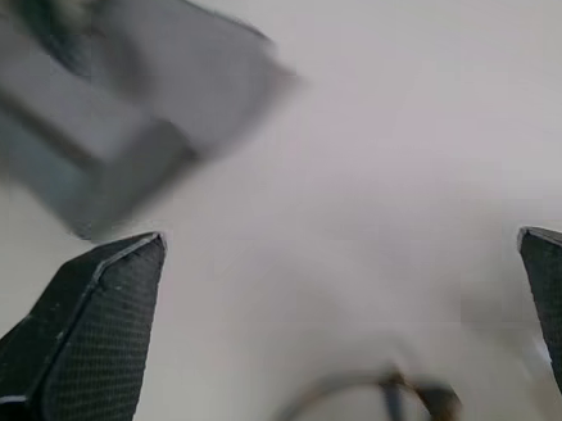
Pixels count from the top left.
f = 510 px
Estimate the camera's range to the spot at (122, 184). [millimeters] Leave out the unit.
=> 206
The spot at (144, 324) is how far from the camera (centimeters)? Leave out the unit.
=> 8.9
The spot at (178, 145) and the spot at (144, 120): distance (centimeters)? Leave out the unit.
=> 1.9
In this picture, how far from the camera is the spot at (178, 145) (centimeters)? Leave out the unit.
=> 22.9
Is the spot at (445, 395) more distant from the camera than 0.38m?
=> No
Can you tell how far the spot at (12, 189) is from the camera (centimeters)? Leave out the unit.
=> 23.7
